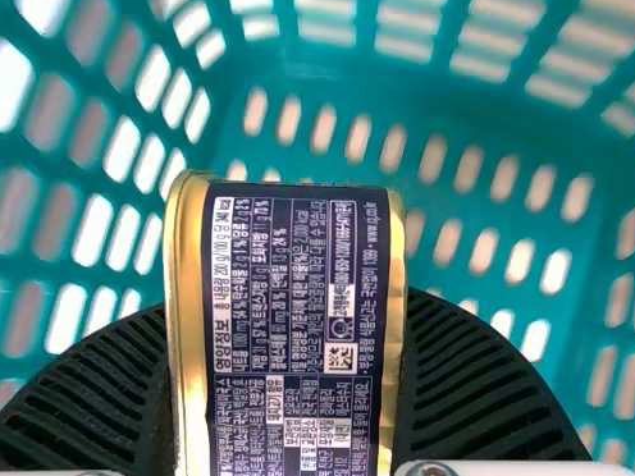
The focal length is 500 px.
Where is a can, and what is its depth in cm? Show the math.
Pixel: (289, 282)
Edge pixels: (171, 370), (399, 363)
Span in pixels = sqrt((399 - 171)^2 + (370 - 363)^2) = 228 px
Physical span: about 4.7 cm
Distance from the camera = focal length * physical span / span in pixels = 500 * 4.7 / 228 = 10.3 cm
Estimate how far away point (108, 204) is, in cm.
19.6
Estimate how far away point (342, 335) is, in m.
0.10
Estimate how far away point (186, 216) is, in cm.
9.8
